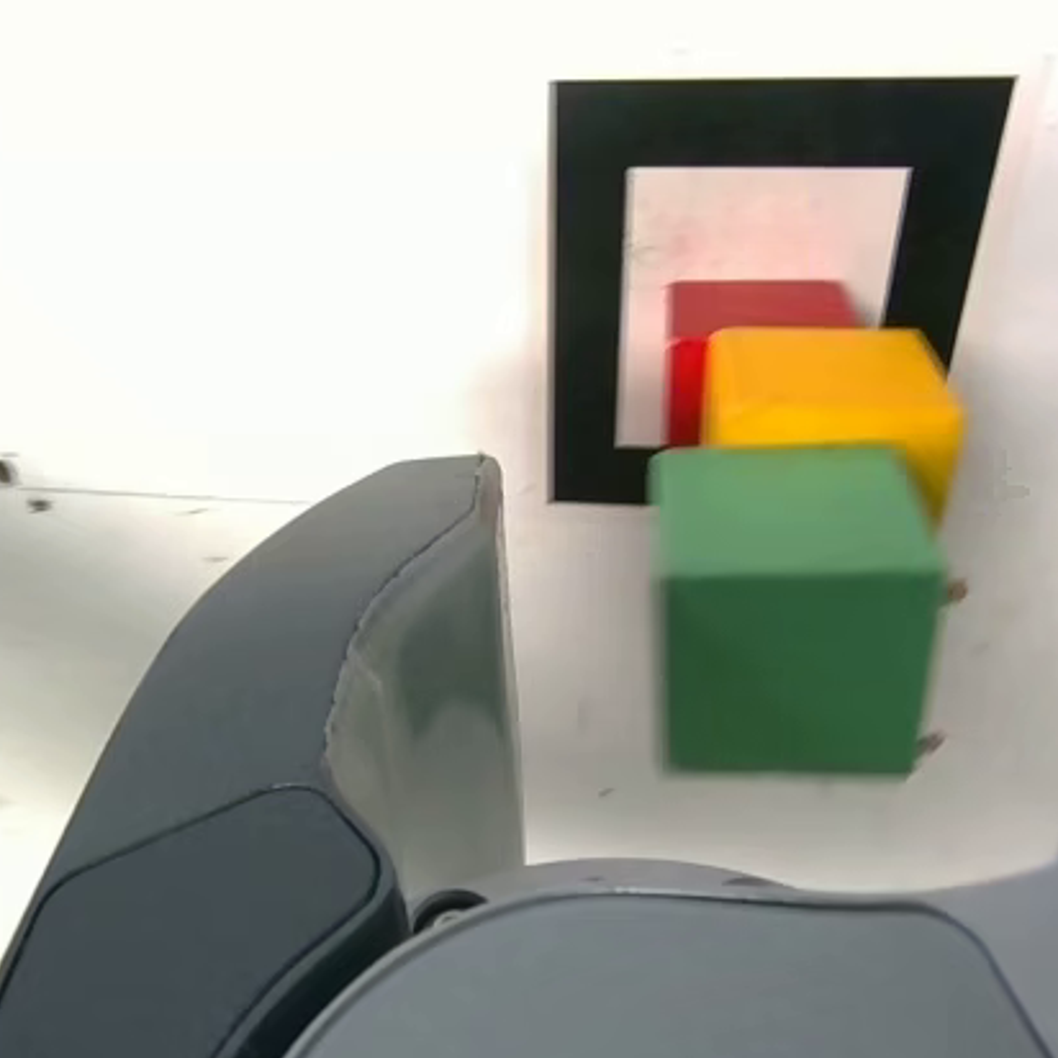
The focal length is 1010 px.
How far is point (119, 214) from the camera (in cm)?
25.1
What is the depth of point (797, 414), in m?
0.17
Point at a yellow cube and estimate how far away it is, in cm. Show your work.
Position in the image: (784, 389)
Edges: (708, 354), (962, 437)
Size in the image = √((962 − 708)² + (437 − 354)²) = 267 px
Real size ≈ 4.9 cm
Distance from the camera = focal length × real size / size in the image = 1010 × 4.9 / 267 = 18.5 cm
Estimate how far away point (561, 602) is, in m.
0.29
